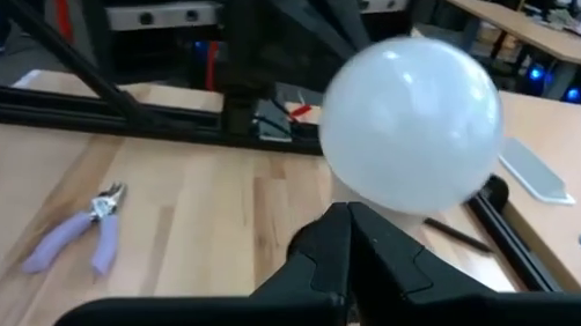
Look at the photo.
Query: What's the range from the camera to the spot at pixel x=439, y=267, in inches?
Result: 2.6 inches
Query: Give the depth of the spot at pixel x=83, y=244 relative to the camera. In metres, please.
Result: 0.390 metres
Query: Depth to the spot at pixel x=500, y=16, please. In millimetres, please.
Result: 2776 millimetres
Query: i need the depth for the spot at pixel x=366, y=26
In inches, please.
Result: 9.2 inches
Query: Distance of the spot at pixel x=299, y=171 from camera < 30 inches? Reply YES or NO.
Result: YES
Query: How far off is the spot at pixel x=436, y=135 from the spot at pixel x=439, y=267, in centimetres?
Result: 5.9 centimetres
